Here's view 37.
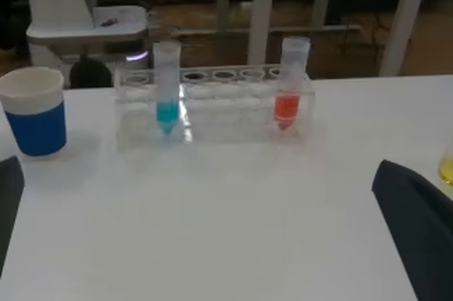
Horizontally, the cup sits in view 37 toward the left.
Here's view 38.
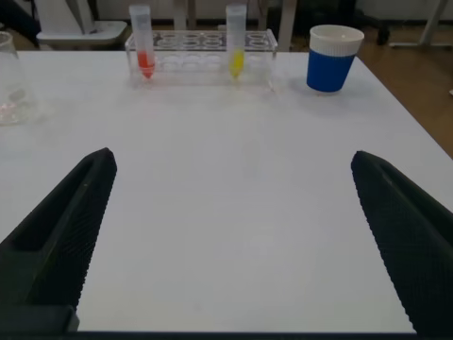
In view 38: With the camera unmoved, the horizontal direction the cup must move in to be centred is left.
